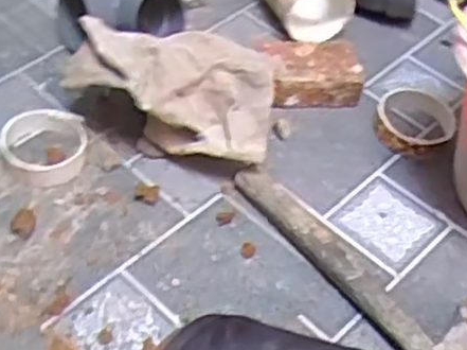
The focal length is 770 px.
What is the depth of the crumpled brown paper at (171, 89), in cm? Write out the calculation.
Opposite edges: (62, 77), (272, 106)
Physical span ≈ 23.1 cm
Span in pixels = √((272 − 62)² + (106 − 77)²) = 212 px
Depth = focal length × physical span ÷ span in pixels = 770 × 23.1 ÷ 212 = 83.9 cm
